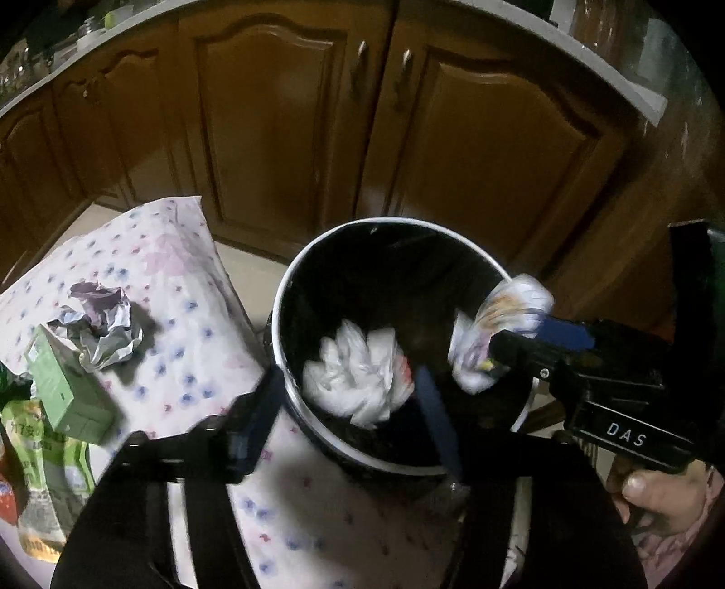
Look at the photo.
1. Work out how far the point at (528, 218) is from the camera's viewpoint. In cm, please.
45.5 cm
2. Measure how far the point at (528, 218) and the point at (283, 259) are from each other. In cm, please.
65.4 cm
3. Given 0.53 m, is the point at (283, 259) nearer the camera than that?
No
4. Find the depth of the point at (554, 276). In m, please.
0.551 m
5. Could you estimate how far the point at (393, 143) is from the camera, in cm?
43.9 cm
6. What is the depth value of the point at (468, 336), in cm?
16.8 cm
